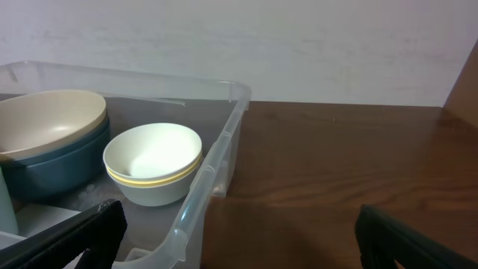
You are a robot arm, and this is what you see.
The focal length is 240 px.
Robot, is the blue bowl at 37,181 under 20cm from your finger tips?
Nope.
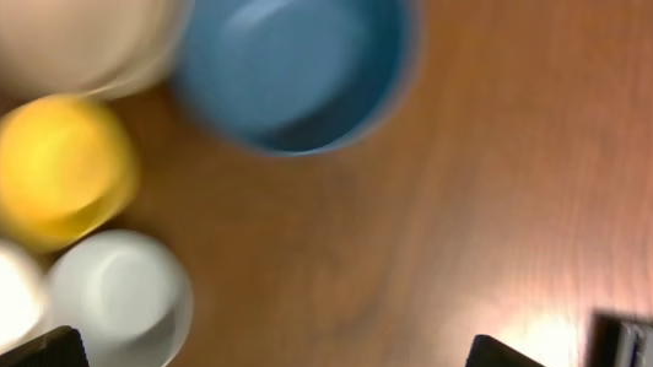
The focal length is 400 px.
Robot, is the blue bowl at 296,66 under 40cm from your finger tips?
Yep.
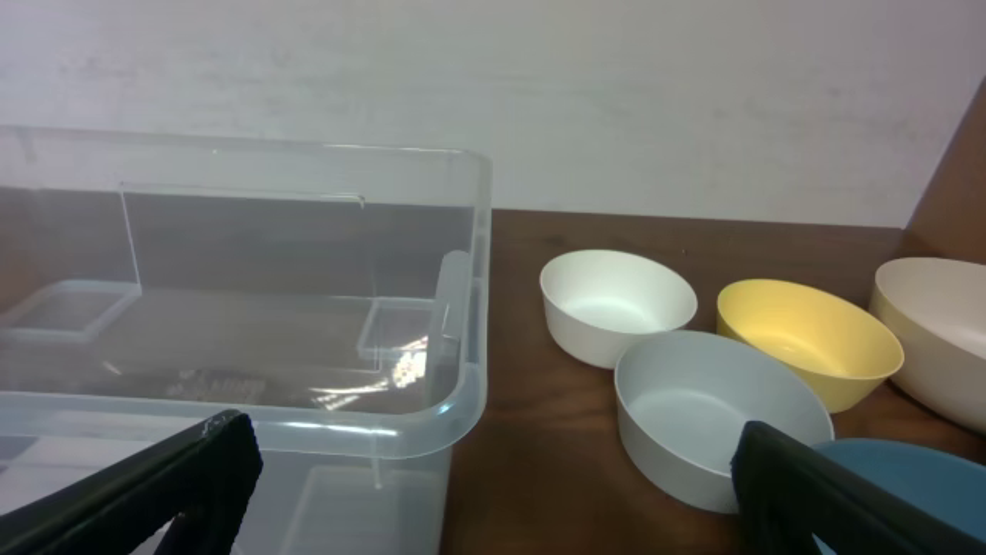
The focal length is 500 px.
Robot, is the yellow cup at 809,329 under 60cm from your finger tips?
Yep.
